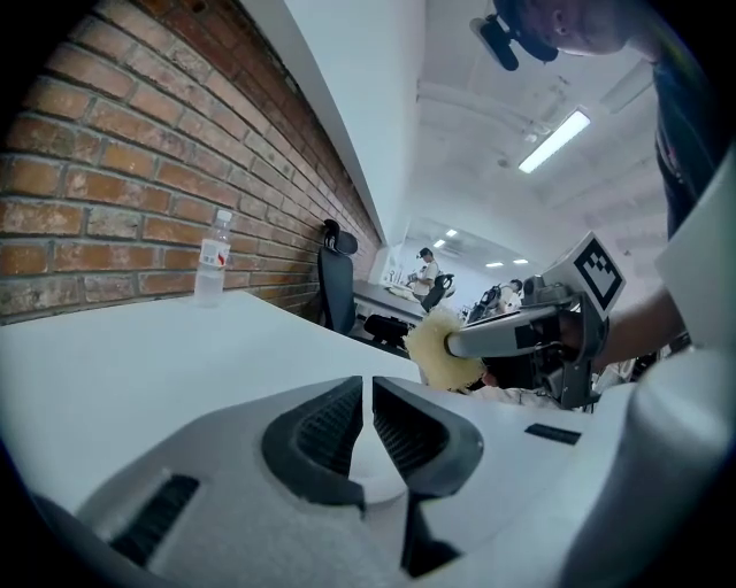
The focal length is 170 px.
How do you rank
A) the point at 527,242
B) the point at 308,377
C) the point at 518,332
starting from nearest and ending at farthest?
1. the point at 518,332
2. the point at 308,377
3. the point at 527,242

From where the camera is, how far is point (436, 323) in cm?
16.6

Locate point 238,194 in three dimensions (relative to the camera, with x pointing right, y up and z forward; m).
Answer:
(-0.364, 0.279, 0.382)

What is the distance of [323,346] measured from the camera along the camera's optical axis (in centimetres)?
38.5

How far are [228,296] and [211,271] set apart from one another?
0.151 meters

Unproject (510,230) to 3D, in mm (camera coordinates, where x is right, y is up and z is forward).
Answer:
(2603, 1174, 2585)

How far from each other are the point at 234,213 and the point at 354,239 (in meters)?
0.758

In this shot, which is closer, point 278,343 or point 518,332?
point 518,332

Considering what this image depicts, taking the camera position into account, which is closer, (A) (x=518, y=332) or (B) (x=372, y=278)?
(A) (x=518, y=332)

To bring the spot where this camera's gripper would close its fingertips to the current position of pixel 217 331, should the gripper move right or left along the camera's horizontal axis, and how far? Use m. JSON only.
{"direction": "left", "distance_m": 0.308}

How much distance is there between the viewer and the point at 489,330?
0.428 ft

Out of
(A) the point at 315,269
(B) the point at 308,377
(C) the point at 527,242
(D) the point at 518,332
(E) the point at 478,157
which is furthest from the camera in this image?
(C) the point at 527,242

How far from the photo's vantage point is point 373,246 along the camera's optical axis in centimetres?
243.8

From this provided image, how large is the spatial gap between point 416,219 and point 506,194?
1788 mm

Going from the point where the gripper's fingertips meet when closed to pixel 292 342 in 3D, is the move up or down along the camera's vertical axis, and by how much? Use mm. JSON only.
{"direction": "down", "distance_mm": 54}

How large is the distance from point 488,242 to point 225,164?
12.202 ft

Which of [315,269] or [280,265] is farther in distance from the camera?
[315,269]

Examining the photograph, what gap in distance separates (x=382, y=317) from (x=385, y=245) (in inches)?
72.39

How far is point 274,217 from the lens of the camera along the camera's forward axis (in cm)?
55.5

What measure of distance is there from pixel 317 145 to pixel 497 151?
2640 millimetres

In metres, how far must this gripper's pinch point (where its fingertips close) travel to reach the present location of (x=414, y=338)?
0.077

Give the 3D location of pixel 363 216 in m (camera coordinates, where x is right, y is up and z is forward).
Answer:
(-0.044, 0.730, 1.558)

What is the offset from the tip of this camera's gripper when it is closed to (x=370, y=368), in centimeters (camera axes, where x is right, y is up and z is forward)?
(-0.3, -10.9, 25.1)

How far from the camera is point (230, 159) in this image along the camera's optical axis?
307 millimetres

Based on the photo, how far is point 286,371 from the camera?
0.880 feet

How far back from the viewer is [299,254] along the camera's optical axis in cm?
79.7

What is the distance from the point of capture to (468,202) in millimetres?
2656
